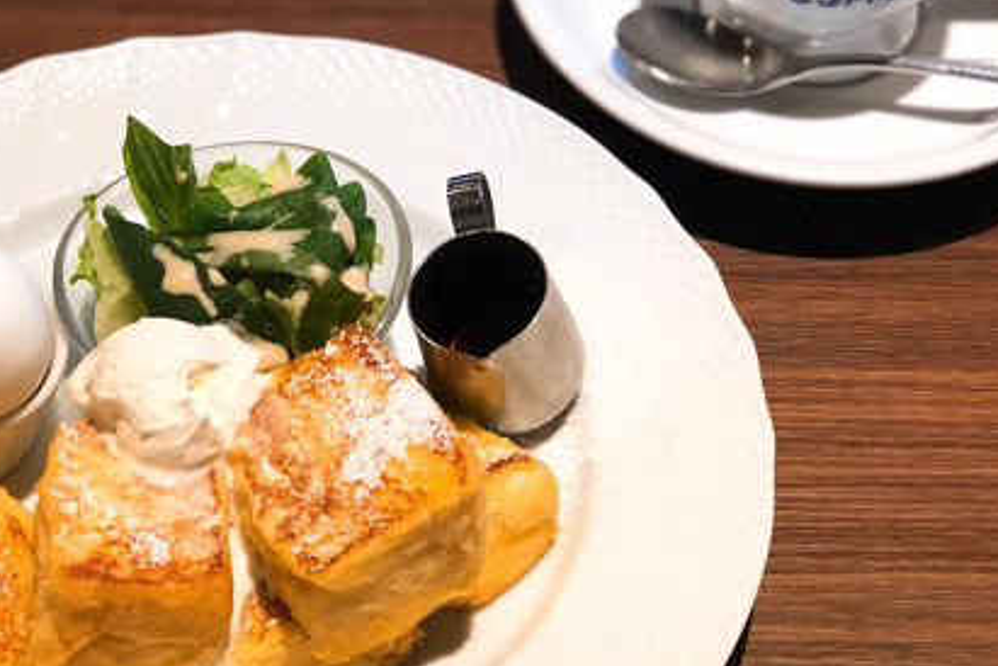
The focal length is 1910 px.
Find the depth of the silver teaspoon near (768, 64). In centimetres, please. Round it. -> 46
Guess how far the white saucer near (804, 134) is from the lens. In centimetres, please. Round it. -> 46
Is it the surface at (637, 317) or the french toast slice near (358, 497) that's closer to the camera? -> french toast slice near (358, 497)
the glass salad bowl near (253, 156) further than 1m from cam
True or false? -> false
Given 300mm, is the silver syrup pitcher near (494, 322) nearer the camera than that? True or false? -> false
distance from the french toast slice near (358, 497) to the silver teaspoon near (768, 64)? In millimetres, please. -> 160
